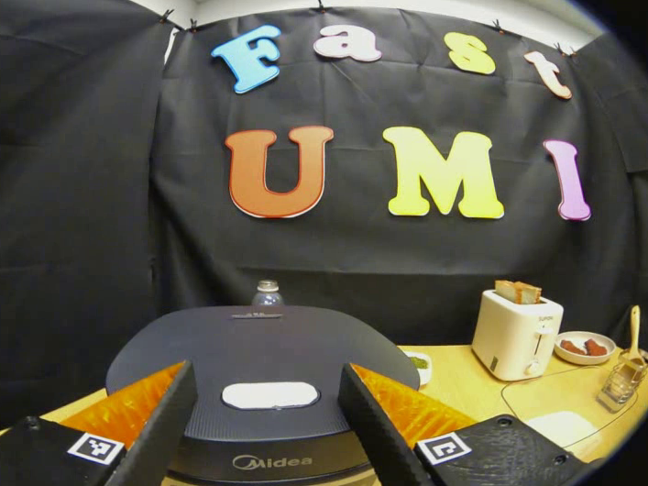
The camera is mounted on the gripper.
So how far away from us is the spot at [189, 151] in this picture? approximately 31.6in
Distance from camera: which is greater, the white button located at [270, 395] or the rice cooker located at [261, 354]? the rice cooker
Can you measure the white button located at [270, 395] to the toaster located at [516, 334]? approximately 18.6in
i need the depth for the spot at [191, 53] approximately 33.0in
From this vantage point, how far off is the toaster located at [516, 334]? approximately 16.3in
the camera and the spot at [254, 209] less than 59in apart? yes
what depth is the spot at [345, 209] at approximately 31.1in
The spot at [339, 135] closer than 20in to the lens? no
